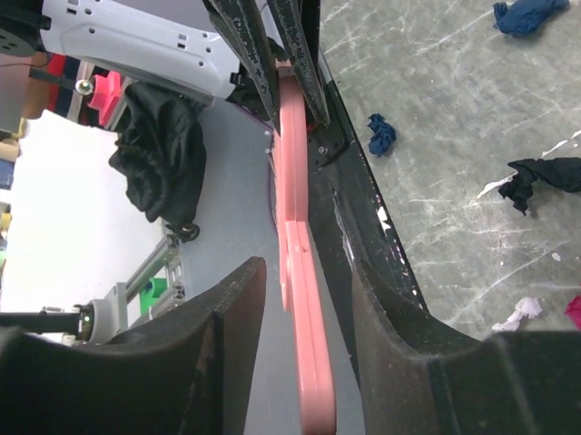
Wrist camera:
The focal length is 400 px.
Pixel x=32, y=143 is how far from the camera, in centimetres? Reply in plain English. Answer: Pixel x=32, y=143 sits 250.0 centimetres from the camera.
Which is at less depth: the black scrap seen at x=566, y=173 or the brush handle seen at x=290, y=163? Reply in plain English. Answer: In the depth comparison of the black scrap seen at x=566, y=173 and the brush handle seen at x=290, y=163, the closer one is the brush handle.
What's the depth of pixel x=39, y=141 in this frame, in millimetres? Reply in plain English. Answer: Measured from the camera, pixel x=39, y=141 is 2410 millimetres away.
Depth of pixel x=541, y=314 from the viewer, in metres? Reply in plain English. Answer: The estimated depth of pixel x=541, y=314 from the camera is 0.319 metres.
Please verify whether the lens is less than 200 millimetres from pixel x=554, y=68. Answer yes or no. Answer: No
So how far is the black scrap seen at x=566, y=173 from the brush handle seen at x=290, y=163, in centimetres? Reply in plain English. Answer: A string stretched from the black scrap seen at x=566, y=173 to the brush handle seen at x=290, y=163 would measure 28.4 centimetres.
